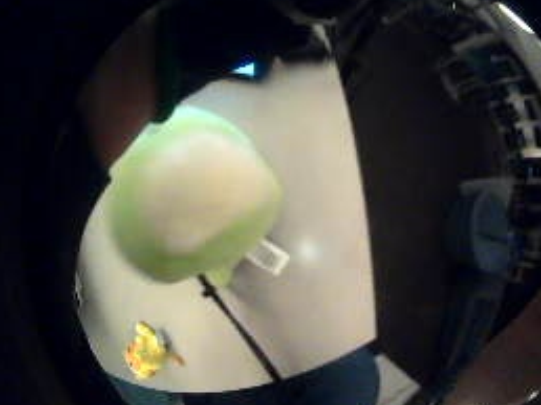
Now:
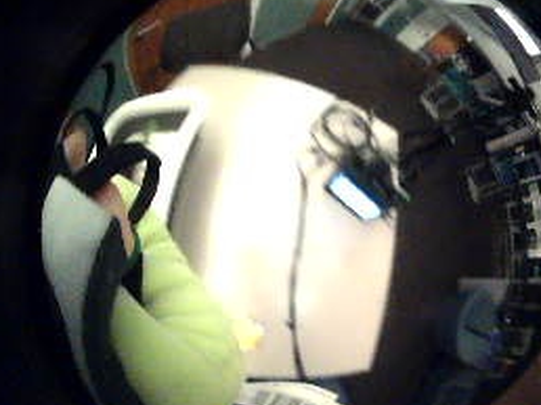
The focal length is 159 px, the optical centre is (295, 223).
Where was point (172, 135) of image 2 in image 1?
out of view
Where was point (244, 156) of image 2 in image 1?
out of view
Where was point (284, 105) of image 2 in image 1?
out of view
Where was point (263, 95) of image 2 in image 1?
out of view
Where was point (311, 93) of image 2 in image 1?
out of view
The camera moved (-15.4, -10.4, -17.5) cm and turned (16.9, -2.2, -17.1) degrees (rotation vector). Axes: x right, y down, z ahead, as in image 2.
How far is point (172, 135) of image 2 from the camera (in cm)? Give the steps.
Match in image 1: out of view, so can't triangulate
Depth by eye ≈ 23.5 cm
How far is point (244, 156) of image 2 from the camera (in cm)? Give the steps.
Match in image 1: out of view, so can't triangulate
Depth by eye ≈ 31.7 cm
